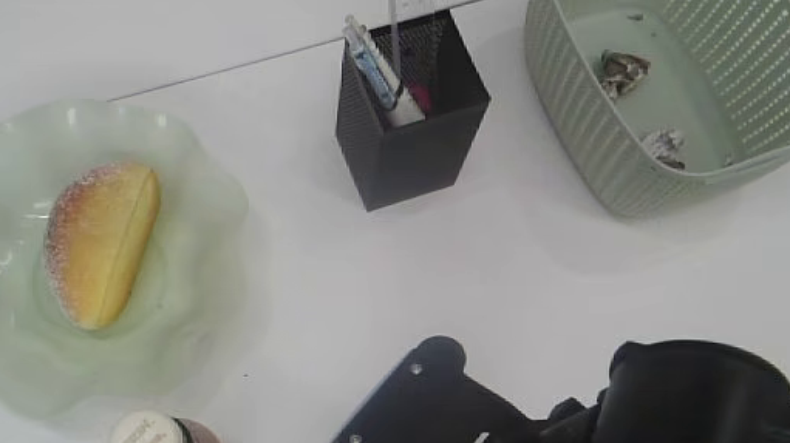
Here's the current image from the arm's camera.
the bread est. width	6.1 centimeters
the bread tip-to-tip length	10.8 centimeters
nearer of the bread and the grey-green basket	the bread
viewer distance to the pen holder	50.4 centimeters
